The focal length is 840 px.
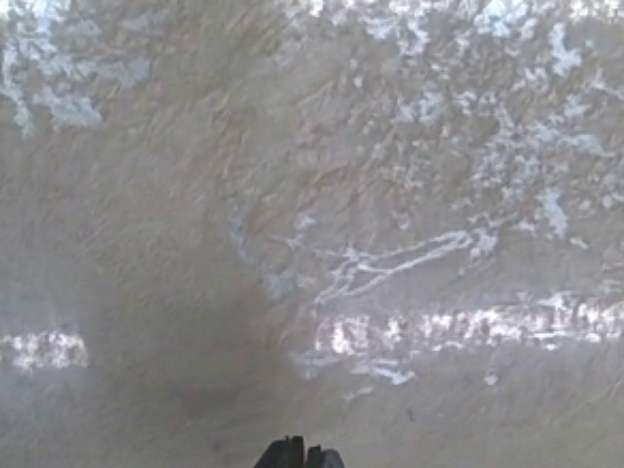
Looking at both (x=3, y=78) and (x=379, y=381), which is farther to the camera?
(x=379, y=381)

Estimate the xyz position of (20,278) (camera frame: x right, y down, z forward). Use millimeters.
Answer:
(-55, 9, 159)

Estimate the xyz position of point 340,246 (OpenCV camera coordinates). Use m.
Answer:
(0.006, 0.003, 0.165)

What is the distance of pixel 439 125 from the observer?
16.3 cm

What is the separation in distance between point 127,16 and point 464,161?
68 millimetres

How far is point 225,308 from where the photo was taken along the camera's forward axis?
0.542ft

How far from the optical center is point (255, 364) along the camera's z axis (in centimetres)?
16.8

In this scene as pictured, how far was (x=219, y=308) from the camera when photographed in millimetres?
165

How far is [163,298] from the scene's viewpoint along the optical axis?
0.16 meters

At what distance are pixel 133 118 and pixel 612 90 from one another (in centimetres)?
9.3

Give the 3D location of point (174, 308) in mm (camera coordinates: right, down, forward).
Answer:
(-27, 15, 164)

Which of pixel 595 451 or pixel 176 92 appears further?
pixel 595 451

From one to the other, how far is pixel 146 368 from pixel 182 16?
0.07 metres

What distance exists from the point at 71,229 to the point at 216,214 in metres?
0.03

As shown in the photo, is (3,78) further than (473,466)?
No

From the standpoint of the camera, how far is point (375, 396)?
6.82 inches

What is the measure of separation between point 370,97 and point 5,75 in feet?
0.21

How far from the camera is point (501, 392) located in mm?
177

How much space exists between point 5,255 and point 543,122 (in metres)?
0.11

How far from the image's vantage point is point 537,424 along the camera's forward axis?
180mm

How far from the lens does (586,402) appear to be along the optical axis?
0.591 feet
